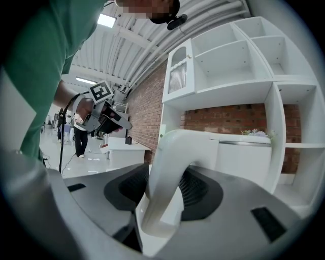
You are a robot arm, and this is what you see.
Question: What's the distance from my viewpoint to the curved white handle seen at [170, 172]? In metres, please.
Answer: 0.069 m.

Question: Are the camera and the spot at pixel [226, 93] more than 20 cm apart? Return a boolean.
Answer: True

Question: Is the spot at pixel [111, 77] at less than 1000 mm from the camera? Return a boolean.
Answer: False

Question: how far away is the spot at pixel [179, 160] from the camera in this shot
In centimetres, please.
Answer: 7.1 cm.

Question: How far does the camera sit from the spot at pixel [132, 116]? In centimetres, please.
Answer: 227.6 cm.

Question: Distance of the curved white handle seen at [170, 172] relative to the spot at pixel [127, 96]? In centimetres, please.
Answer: 429.1 cm.

